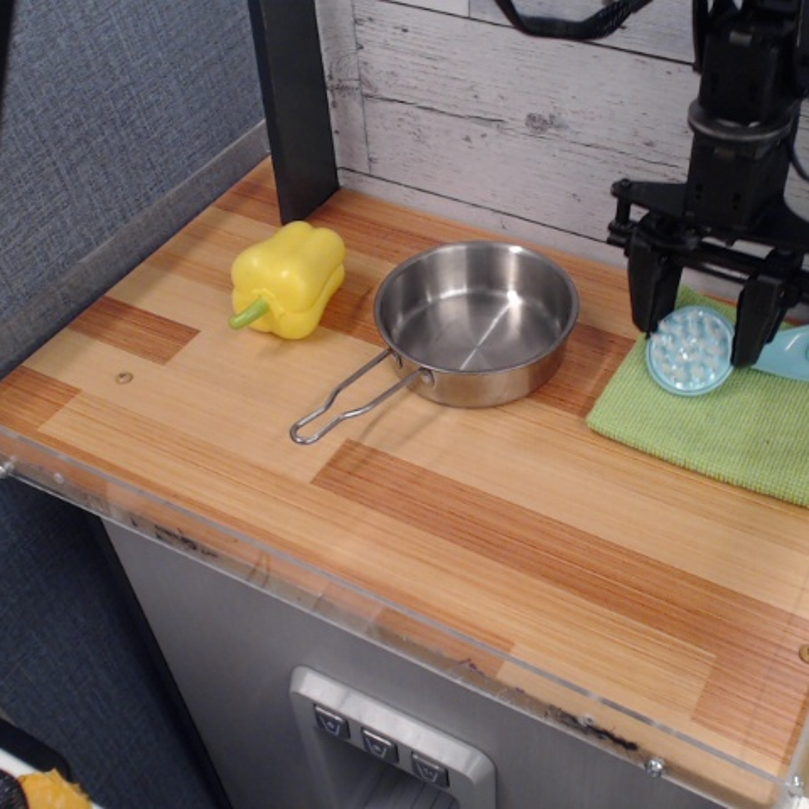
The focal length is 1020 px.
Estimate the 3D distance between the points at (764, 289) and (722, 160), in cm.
5.7
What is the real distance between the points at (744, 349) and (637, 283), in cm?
5.5
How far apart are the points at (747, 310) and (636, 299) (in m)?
0.05
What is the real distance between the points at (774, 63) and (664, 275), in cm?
11.7
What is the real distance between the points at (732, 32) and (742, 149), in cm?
4.4
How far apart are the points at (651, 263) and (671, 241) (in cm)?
1.3
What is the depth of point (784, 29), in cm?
38.0
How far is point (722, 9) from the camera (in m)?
0.40
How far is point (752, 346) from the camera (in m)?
0.45
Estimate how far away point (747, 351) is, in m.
0.45
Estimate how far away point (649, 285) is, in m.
0.46
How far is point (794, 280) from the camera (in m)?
0.43
